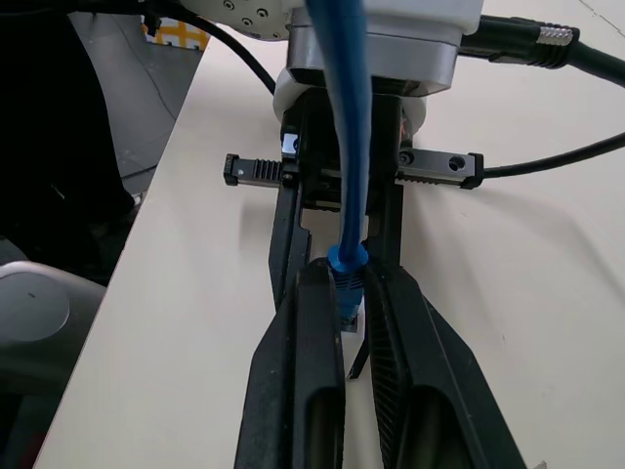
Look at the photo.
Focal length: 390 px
Judging by eye, pixel (192, 112) is 24.5cm from the camera.
The camera sees pixel (336, 334) at a depth of 6.8cm.
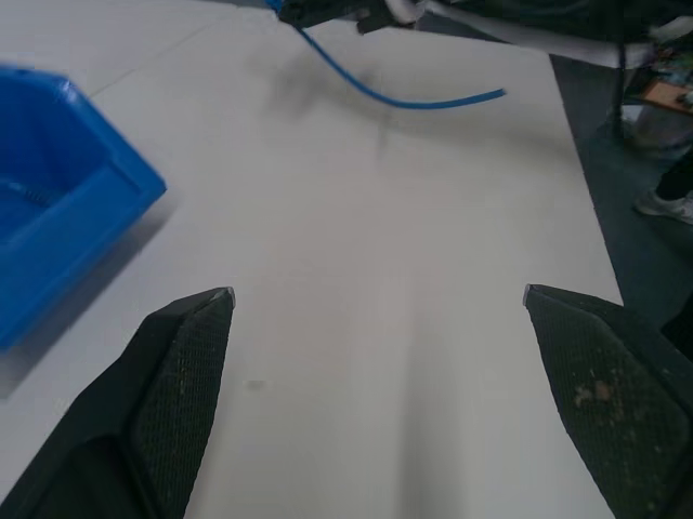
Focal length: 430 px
Judging by eye, pixel (435, 335) is 20.6cm from the camera.
The camera sees pixel (571, 193) at a depth of 31.2cm.
